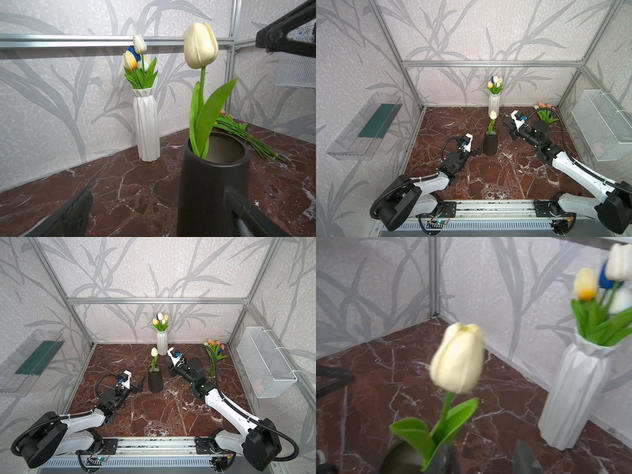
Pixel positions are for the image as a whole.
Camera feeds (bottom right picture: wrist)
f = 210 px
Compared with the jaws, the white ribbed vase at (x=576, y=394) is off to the right.
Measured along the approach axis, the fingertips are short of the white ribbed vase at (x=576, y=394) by 21.9 cm.
